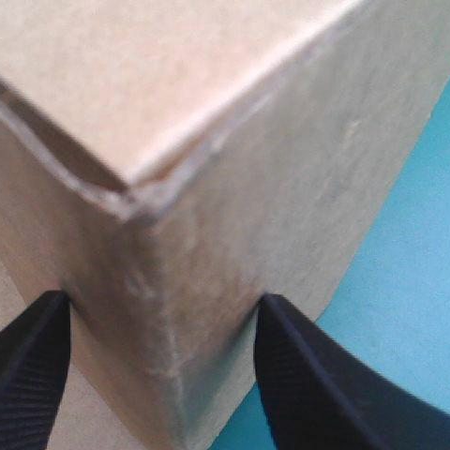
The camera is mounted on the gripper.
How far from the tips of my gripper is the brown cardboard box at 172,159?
Approx. 3.0in
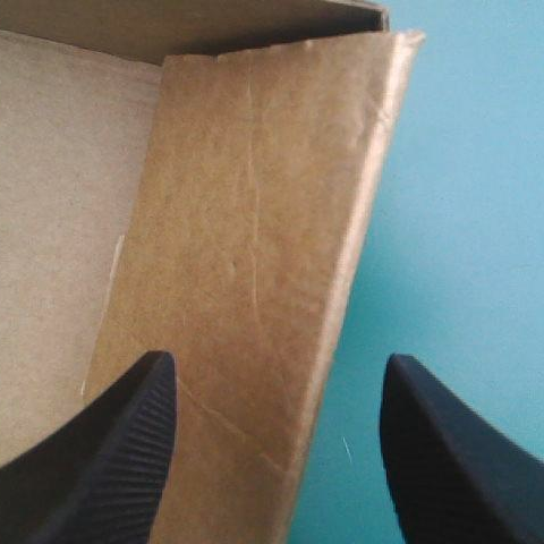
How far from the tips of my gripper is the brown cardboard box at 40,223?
Approx. 5.4in
